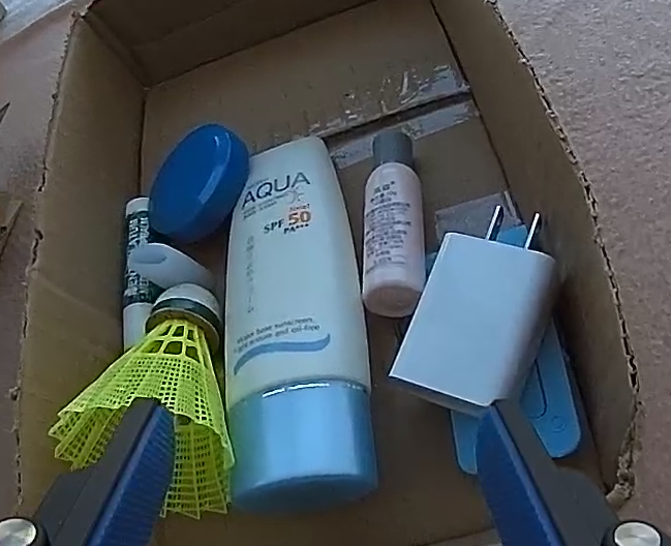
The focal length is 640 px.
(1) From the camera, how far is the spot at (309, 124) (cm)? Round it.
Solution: Roughly 27 cm.
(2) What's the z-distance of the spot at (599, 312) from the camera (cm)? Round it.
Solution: It's about 15 cm away.
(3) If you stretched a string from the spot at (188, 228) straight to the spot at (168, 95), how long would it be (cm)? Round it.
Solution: ~11 cm
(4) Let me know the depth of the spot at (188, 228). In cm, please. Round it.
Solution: Its depth is about 24 cm.
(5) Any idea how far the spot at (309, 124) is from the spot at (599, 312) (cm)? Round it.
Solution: I get 16 cm.
